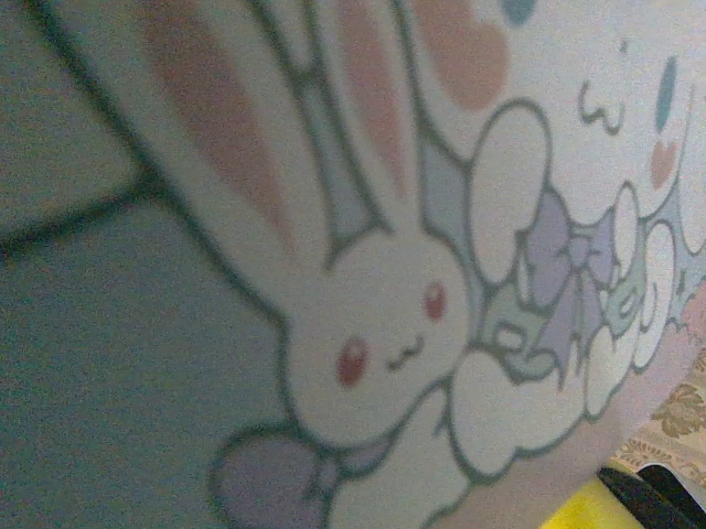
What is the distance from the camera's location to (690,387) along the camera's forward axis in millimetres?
527
